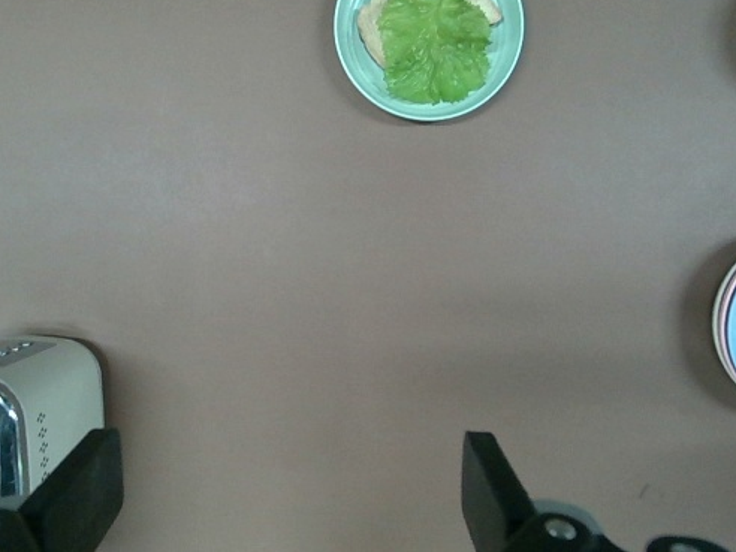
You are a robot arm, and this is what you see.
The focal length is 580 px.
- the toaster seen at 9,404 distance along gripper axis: 0.304 metres
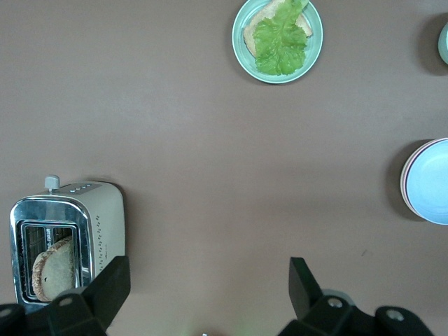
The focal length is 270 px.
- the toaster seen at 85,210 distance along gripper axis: 0.329 metres
